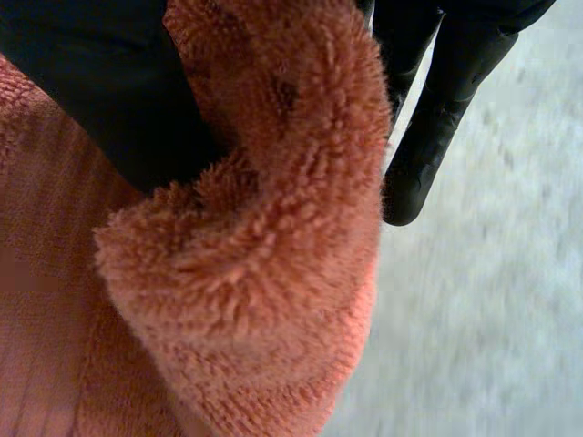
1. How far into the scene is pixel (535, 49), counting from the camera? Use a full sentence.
Looking through the camera, pixel (535, 49) is about 25.6 inches away.
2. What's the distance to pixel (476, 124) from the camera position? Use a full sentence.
Relative to the camera, pixel (476, 124) sits at a depth of 22.8 inches.
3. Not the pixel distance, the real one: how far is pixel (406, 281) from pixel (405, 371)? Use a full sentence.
The 3D distance between pixel (406, 281) and pixel (405, 371) comes to 4.4 inches.
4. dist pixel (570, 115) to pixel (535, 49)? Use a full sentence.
A string stretched from pixel (570, 115) to pixel (535, 49) would measure 5.7 inches.
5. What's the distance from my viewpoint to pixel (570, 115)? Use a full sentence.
The image puts pixel (570, 115) at a depth of 23.7 inches.
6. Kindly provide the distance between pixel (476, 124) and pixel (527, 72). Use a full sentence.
As the crow flies, pixel (476, 124) to pixel (527, 72) is 6.5 inches.
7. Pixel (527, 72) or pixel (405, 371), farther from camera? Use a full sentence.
Looking at pixel (527, 72) and pixel (405, 371), the one further back is pixel (527, 72).
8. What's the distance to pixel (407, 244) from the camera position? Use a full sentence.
The image puts pixel (407, 244) at a depth of 19.5 inches.
